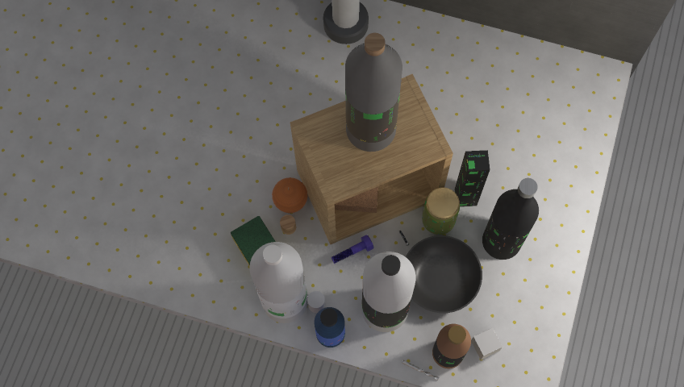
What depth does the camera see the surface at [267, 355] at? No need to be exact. About 2.4 metres.
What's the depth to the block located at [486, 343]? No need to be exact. The depth is 1.8 metres.
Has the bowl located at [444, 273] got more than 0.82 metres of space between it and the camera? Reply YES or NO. YES
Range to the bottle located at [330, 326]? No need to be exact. It's 1.7 metres away.
